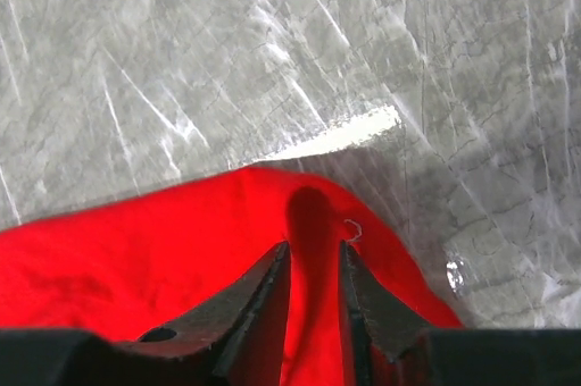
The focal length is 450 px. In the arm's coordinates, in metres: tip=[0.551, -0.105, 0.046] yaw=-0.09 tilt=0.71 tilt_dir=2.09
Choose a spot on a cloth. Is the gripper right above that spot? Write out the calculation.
Cloth: pixel (116, 269)
Going straight down, the gripper lands at: (343, 229)
Error right in the image ≈ -0.129 m
Error up in the image ≈ -0.045 m
Image right, in the arm's axes = (cos(yaw), sin(yaw)) = (cos(-0.09), sin(-0.09)) = (0.996, -0.090)
Image up, in the arm's axes = (-sin(yaw), cos(yaw)) = (0.090, 0.996)
Move = error right · image right + error up · image up = -0.129 · (0.996, -0.090) + (-0.045) · (0.090, 0.996) = (-0.133, -0.033) m
Goal = tip + move = (0.551, -0.105) + (-0.133, -0.033) = (0.418, -0.138) m
Distance to move = √((-0.133)² + (-0.033)²) = 0.137 m
Lined up (within 0.02 m)? 0.137 ≥ 0.02, so no
